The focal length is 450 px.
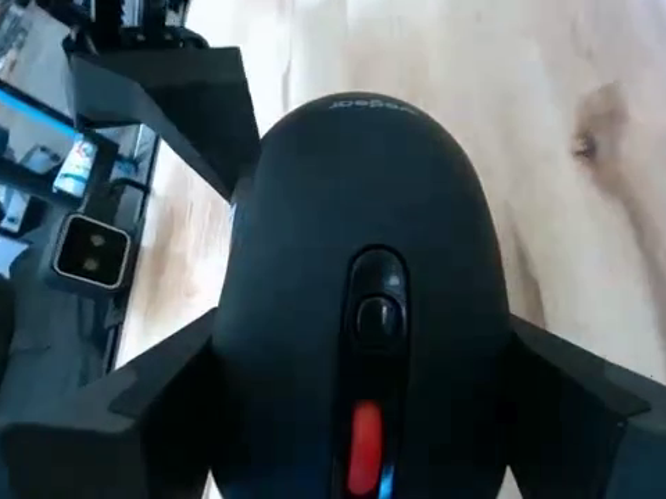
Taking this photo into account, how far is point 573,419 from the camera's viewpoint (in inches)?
2.73

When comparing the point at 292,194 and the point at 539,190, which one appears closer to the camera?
the point at 292,194

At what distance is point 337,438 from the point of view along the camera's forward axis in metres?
0.07

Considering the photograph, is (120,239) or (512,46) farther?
(120,239)

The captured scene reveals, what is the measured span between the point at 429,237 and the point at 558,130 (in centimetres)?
10.7

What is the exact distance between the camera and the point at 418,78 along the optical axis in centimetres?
20.7

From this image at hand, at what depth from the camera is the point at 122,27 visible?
0.13 m

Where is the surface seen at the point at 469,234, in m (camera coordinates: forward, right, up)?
(0.080, 0.024, 0.003)

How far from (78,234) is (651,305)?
294 mm

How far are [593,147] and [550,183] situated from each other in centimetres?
1.7

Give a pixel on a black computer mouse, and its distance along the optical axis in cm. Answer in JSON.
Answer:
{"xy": [360, 236], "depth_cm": 7.6}

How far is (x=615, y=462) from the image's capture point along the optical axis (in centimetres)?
6.1

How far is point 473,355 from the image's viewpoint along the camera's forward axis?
0.251 ft

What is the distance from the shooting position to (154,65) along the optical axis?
12.1 centimetres

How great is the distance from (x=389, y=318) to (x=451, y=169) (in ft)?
0.10

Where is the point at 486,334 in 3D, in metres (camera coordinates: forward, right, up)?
(0.078, 0.026, -0.015)

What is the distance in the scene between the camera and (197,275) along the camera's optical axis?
241 millimetres
